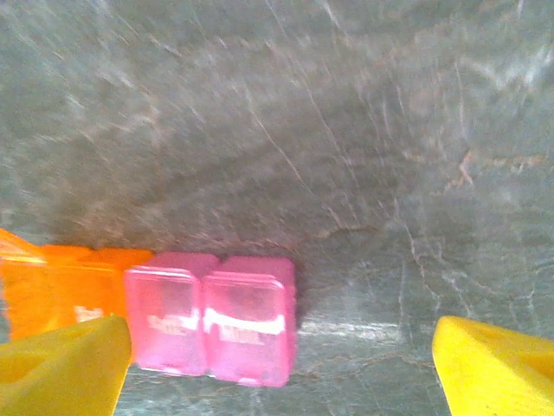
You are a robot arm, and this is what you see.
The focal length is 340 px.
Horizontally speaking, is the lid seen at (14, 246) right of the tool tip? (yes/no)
No.
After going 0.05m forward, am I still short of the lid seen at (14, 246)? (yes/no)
No.
